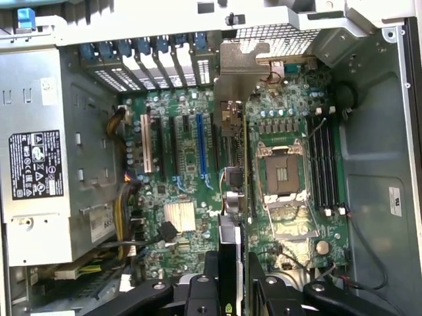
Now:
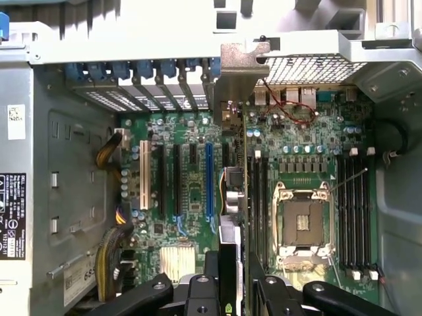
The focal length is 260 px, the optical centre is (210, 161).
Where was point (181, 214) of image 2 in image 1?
[180, 175]
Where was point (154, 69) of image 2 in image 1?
[151, 48]
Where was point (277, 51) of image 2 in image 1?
[243, 24]
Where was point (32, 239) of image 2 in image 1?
[68, 180]
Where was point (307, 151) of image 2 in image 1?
[281, 114]
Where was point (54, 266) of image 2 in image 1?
[83, 207]
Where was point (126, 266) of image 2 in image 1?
[136, 223]
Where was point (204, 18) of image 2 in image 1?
[187, 10]
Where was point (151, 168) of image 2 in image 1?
[152, 139]
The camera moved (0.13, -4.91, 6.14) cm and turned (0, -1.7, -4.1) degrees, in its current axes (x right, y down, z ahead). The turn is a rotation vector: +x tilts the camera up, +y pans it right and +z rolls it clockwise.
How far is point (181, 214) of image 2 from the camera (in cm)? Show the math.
Match in image 1: (180, 175)
Lens distortion: small
Without the rotation = (180, 175) rotated by (0, 1.7, 4.1) degrees = (187, 173)
Shift in y = 173 − 214 = -41 px
Pixels from centre = 173 − 161 = 12 px
Depth = (focal length × move down − pixels from centre × move ahead) / shift = (260 × (-4.91) − 12 × 6.14) / (-41) = (-1276.6 − 73.68) / (-41) = -1350.28 / (-41) = 32.9 cm
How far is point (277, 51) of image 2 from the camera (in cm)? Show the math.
Match in image 1: (243, 24)
Lens distortion: small
Without the rotation = (243, 24) rotated by (0, 1.7, 4.1) degrees = (261, 26)
Shift in y = 26 − 51 = -25 px
Pixels from centre = 26 − 161 = -135 px
Depth = (focal length × move down − pixels from centre × move ahead) / shift = (260 × (-4.91) − (-135) × 6.14) / (-25) = (-1276.6 − (-828.9)) / (-25) = -447.7 / (-25) = 17.9 cm
